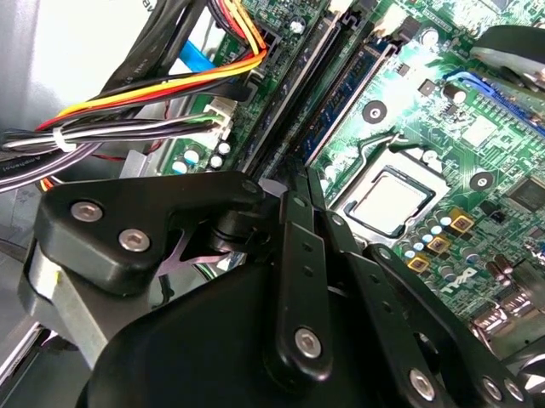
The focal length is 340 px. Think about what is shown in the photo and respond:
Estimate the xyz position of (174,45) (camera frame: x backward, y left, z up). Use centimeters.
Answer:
(-11.2, 3.2, 5.2)

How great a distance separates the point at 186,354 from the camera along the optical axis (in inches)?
2.33

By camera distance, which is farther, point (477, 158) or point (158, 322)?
point (477, 158)

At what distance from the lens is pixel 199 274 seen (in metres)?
0.242

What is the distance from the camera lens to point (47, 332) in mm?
175

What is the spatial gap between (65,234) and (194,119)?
0.272 ft

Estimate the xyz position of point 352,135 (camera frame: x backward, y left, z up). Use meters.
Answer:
(-0.174, -0.042, 0.034)

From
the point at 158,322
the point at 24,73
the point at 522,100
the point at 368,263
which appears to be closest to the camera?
the point at 158,322

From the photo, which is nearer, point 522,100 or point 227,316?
point 227,316

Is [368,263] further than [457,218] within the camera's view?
No

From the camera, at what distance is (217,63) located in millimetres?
159

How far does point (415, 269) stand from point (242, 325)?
172 millimetres

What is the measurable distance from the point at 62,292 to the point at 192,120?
0.086 m

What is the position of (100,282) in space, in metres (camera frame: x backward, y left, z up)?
(-0.071, 0.036, -0.017)

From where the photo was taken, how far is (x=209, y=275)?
22.9 centimetres

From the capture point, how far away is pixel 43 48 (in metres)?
0.175

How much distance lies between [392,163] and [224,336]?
0.141 metres

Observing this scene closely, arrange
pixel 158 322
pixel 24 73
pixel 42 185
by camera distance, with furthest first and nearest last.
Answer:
1. pixel 24 73
2. pixel 42 185
3. pixel 158 322

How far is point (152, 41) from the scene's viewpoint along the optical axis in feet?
0.335

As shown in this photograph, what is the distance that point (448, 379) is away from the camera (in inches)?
3.46

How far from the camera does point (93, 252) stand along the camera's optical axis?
68 mm

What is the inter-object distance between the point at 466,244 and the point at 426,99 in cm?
10.1
